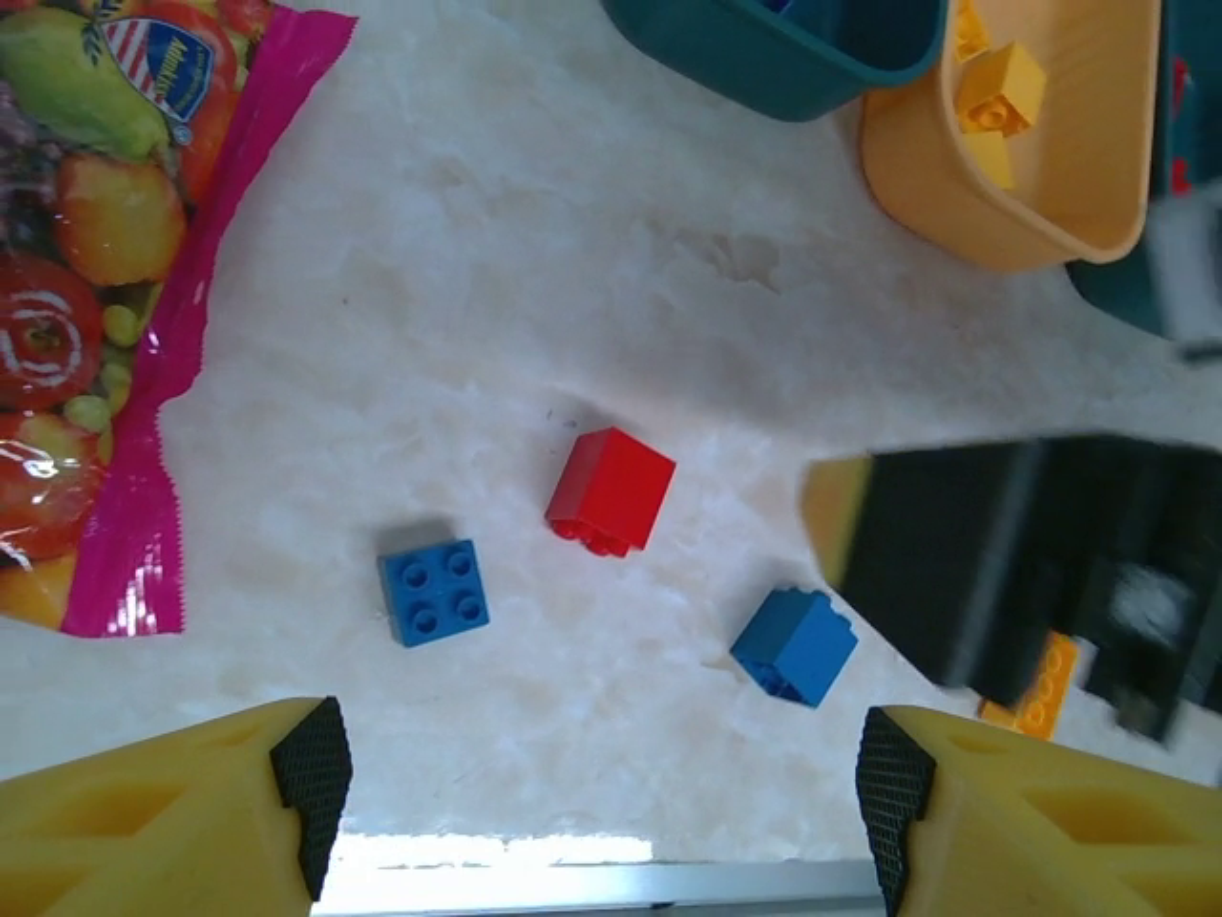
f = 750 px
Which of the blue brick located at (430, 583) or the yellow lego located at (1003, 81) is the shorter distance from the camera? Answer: Measured from the camera, the closer of the blue brick located at (430, 583) and the yellow lego located at (1003, 81) is the blue brick.
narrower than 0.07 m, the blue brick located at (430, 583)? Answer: yes
